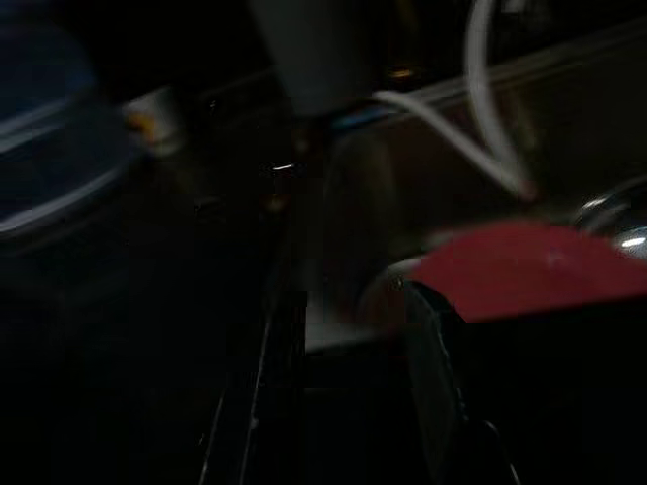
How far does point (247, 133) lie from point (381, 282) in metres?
0.274

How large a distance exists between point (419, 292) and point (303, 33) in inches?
15.34

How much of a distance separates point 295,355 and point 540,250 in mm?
367

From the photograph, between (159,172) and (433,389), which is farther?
(159,172)

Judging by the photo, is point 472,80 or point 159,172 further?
point 159,172

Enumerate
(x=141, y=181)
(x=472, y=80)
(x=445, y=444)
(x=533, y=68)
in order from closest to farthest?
(x=445, y=444) < (x=472, y=80) < (x=533, y=68) < (x=141, y=181)

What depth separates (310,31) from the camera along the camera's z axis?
41.7 centimetres

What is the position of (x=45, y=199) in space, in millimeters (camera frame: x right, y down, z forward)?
(-340, -40, 495)

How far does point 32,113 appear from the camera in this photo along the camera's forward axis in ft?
1.548

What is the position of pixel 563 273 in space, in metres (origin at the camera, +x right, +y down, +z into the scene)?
(0.215, 0.037, 0.365)

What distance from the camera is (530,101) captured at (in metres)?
0.443

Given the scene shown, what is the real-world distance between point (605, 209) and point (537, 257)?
0.090m

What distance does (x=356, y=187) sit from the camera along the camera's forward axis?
44.4 cm

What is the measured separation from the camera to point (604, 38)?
422mm

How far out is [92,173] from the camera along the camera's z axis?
51.8 cm

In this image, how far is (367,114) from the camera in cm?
47.4

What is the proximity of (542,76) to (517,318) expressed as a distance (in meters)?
0.431

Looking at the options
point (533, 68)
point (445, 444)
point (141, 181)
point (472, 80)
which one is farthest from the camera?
point (141, 181)

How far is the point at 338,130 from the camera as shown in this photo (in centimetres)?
47.3

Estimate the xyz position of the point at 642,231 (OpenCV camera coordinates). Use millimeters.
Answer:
(289, -1, 369)

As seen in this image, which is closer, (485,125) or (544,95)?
(485,125)

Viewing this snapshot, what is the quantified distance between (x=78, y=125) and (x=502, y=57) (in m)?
0.511

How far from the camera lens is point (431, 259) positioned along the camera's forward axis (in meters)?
0.392
